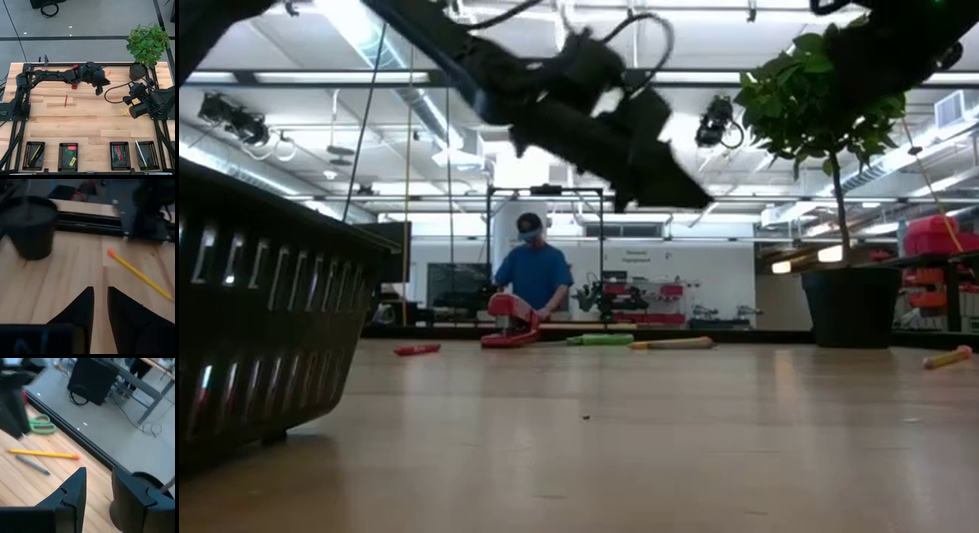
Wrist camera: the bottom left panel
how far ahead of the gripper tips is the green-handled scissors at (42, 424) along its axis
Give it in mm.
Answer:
Still 346 millimetres.
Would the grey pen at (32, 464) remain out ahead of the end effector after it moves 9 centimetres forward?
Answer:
yes
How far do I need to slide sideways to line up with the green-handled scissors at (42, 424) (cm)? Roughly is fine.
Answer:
Best guess: 13 centimetres to the left.
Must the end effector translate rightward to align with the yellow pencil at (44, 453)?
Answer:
no
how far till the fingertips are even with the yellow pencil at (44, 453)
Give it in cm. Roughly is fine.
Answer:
Roughly 27 centimetres ahead of the tips.
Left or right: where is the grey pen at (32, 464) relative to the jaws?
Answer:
Left, judging by the image.
